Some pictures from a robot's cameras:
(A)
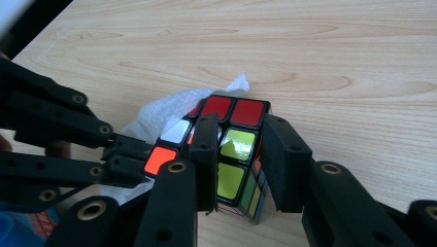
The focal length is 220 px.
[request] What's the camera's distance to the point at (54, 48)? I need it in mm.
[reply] 370 mm.
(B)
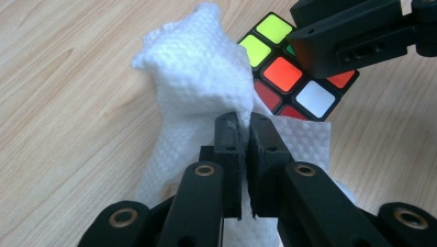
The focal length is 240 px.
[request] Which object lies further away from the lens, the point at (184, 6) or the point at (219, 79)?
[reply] The point at (184, 6).
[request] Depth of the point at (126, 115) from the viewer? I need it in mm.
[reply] 161 mm.
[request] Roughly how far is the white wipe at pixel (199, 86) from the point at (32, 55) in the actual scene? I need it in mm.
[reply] 161 mm.
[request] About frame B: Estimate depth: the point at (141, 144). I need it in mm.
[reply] 155 mm.
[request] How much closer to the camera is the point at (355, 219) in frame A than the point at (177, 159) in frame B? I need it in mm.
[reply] 53 mm.
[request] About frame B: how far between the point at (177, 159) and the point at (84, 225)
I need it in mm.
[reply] 82 mm.
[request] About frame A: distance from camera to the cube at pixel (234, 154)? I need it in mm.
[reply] 93 mm.
